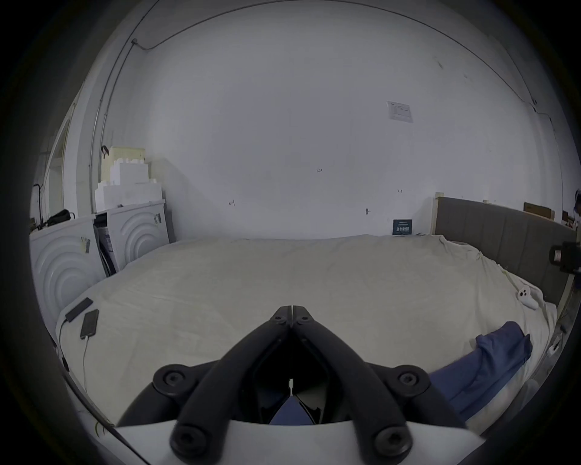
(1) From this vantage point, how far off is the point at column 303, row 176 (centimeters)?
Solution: 112.6 cm, roughly.
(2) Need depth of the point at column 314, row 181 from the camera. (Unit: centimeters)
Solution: Maybe 112.8 cm.
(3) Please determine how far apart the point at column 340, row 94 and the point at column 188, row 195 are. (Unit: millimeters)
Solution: They're about 1421 mm apart.
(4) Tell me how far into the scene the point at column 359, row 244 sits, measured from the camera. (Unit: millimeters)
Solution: Roughly 967 mm from the viewpoint.
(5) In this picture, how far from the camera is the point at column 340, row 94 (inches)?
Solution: About 37.1 in.
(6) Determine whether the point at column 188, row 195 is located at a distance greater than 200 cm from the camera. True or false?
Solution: false
